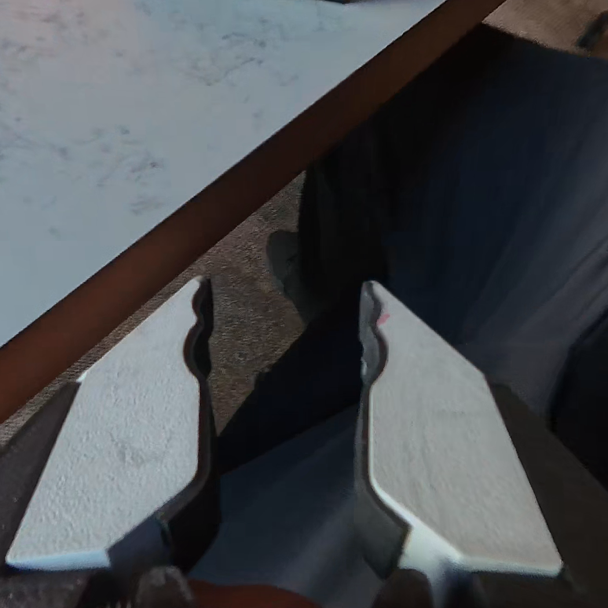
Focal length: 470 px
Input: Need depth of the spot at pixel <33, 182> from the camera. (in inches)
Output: Approximately 5.8 inches.
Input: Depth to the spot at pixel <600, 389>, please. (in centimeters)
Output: Around 19.0 centimeters.
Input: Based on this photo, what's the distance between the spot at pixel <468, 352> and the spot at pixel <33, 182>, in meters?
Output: Just about 0.205 meters.
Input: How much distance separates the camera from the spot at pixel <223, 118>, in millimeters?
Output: 165 millimeters, roughly.
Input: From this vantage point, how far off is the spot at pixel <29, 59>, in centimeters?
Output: Maybe 17.1 centimeters.
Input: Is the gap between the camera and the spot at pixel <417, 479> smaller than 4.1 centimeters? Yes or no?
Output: no
